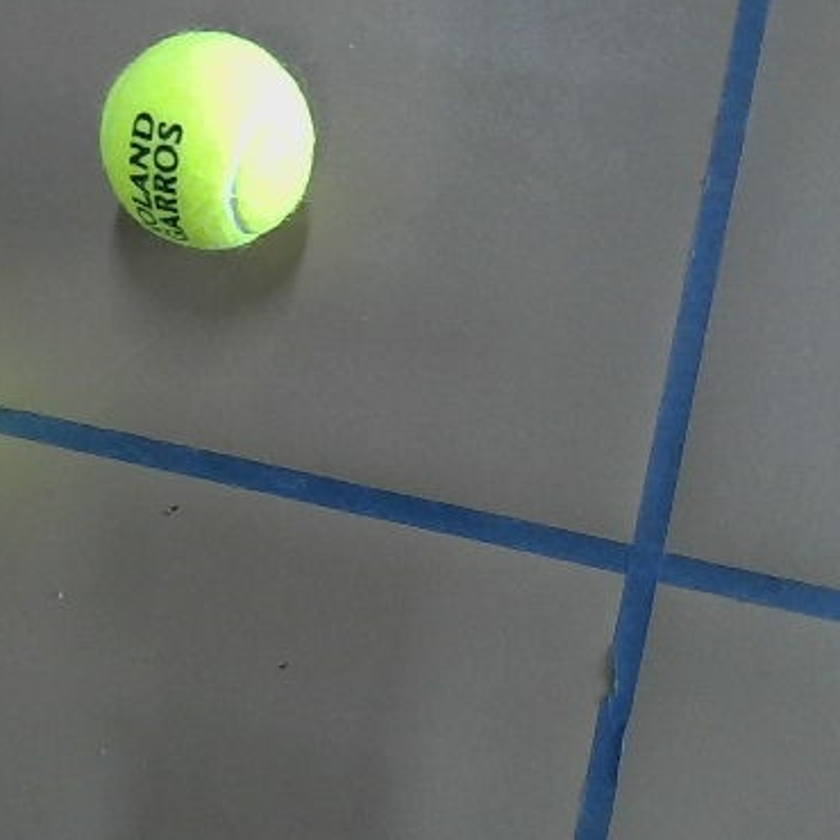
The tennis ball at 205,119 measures six centimetres across.
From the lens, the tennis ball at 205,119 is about thirty-one centimetres away.
